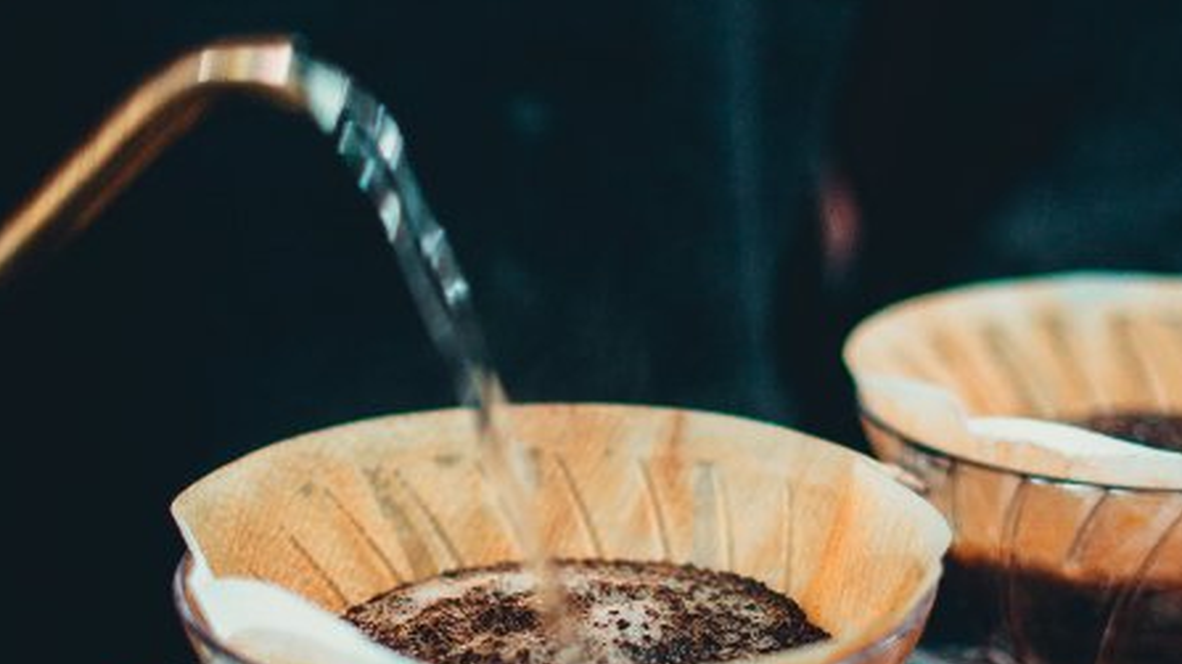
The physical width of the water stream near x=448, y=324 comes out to 0.8 cm.
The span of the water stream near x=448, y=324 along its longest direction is 9.7 cm.
